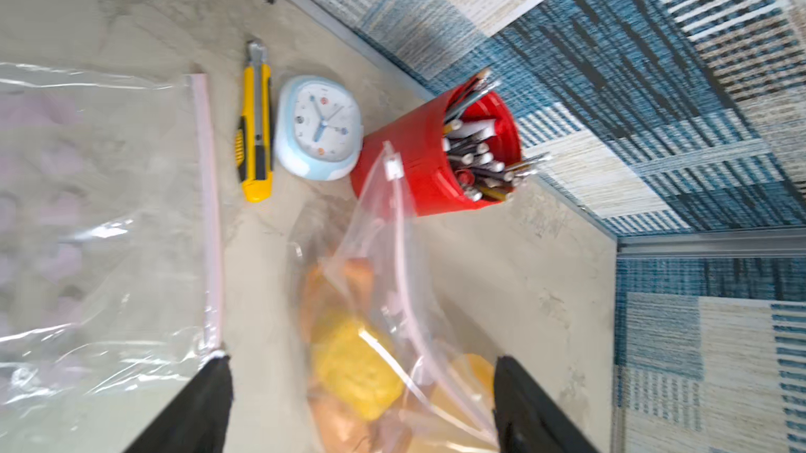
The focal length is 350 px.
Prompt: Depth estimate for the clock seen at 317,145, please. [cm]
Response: 36.9

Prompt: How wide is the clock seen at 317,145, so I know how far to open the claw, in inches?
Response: 3.7

